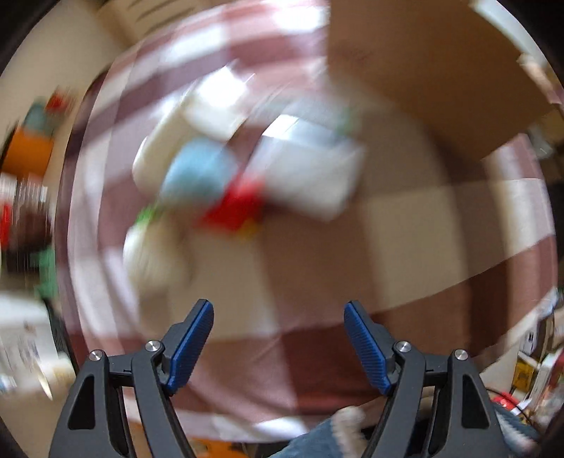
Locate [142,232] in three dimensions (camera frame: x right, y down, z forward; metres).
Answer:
(-0.122, -0.010, 0.168)

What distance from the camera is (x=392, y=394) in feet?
0.179

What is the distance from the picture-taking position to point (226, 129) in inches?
6.00

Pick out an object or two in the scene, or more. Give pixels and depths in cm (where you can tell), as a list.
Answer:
- blue pompom (197, 169): 13.0 cm
- white plush (152, 254): 17.0 cm
- clear plastic packet (310, 176)
- open cardboard box (441, 70)

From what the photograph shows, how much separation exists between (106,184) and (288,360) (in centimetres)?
32.5

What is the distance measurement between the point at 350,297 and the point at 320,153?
126 mm

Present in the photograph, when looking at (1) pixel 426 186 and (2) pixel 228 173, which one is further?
(1) pixel 426 186

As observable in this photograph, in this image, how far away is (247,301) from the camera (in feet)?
0.628

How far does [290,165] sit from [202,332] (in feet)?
0.438

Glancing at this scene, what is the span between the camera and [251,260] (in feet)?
0.638

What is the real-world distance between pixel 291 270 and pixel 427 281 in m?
0.136

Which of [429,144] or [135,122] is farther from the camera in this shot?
[135,122]

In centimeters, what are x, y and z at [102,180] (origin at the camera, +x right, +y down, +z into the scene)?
(-26.2, -9.3, 23.2)

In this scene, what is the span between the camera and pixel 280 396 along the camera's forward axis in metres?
0.179

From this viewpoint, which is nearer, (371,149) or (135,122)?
(371,149)

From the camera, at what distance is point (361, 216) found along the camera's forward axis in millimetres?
186

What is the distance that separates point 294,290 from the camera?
188mm

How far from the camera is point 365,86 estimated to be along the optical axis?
0.186 metres
